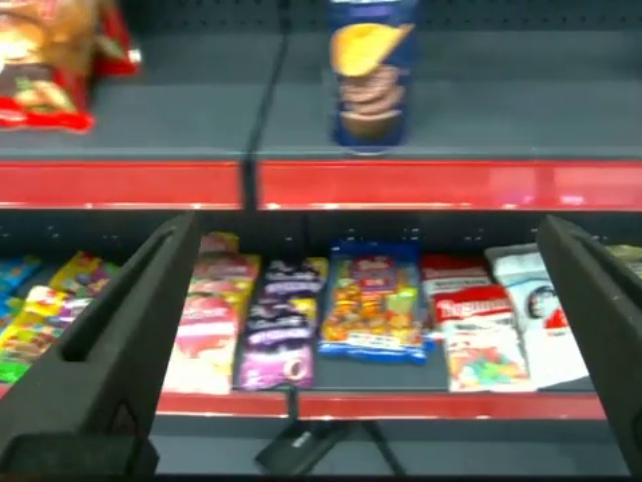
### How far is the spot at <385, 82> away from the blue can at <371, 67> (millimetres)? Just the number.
16

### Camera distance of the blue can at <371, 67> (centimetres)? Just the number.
31.1

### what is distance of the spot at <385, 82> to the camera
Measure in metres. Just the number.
0.319

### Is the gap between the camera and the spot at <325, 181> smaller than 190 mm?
No

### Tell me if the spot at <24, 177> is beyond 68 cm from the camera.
No

